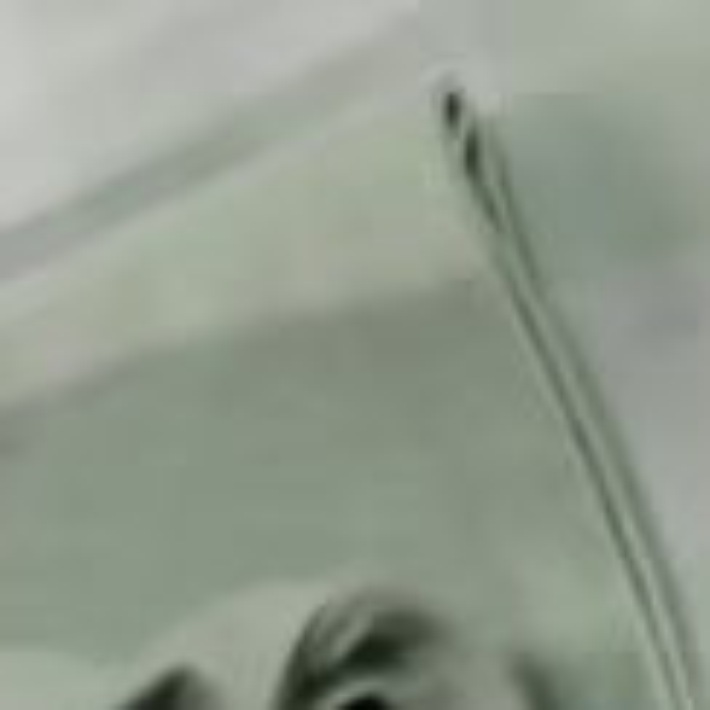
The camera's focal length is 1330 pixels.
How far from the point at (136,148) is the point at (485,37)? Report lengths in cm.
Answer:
approx. 6.5 cm
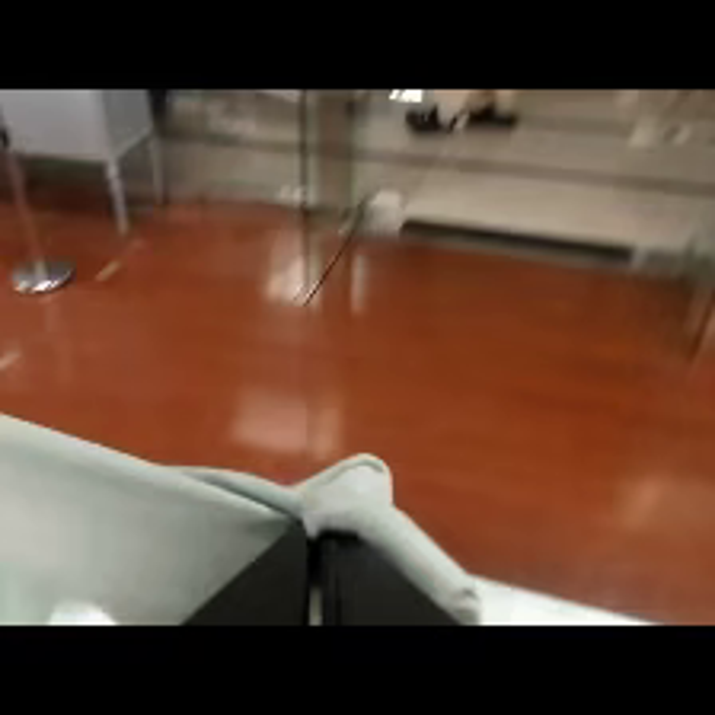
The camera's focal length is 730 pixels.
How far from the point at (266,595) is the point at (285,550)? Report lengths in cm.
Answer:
approx. 2.6 cm
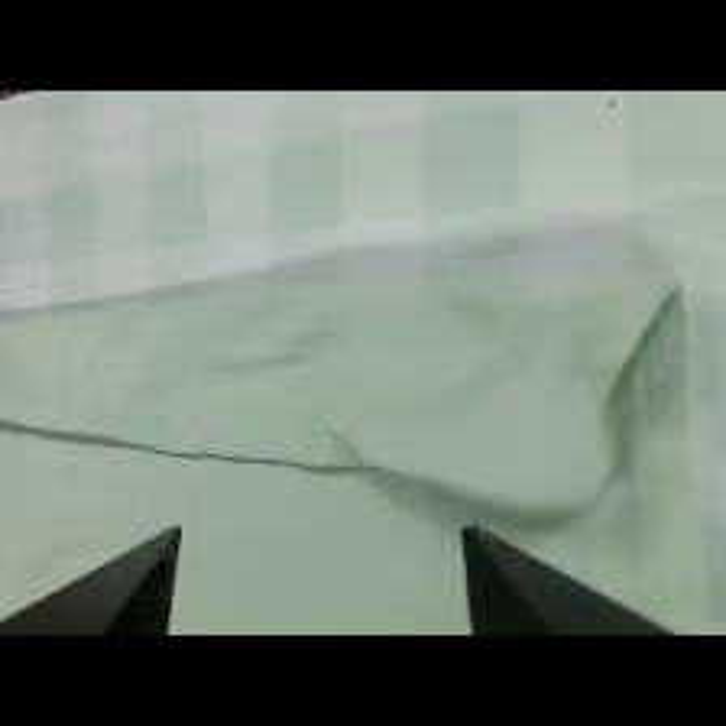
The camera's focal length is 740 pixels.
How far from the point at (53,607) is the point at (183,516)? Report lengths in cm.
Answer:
approx. 26.1 cm
